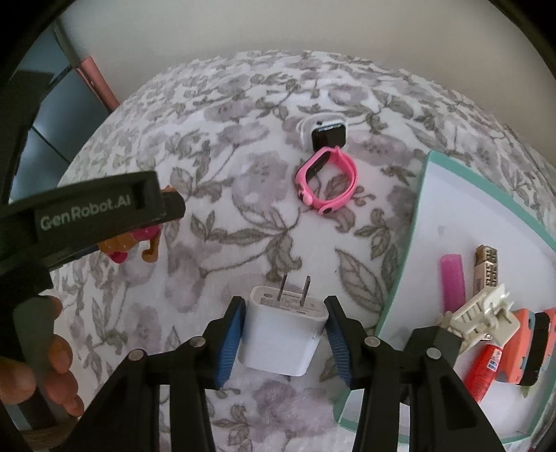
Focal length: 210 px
Along the camera's viewing axis, the pink watch located at (327, 180) is 184 mm out.
Along the camera's viewing axis, the white smartwatch located at (327, 134) is 178 mm out.
Along the camera's viewing axis, the spot at pixel (252, 156) is 210 mm out.
Along the camera's viewing axis, the spot at pixel (212, 324) is 90 mm out.
Along the camera's viewing axis, the white wall charger located at (281, 337) is 102 mm out.
Along the camera's viewing axis, the spot at pixel (403, 113) is 204 mm out.
The 3D distance between the white smartwatch located at (327, 134) and the spot at pixel (426, 295) comes to 163 mm.
